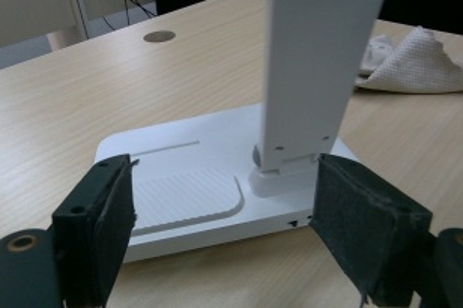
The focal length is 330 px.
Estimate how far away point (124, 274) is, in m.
0.195
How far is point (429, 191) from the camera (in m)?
0.229
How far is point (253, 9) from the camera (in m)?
0.574
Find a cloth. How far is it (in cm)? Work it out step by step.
Pixel: (415, 66)
Edge pixels: (420, 27), (420, 93)
Size in the image = 93 - 27 = 66 px
True size ~ 6.2 cm
Distance from the camera = focal length * true size / size in the image = 330 * 6.2 / 66 = 31.0 cm
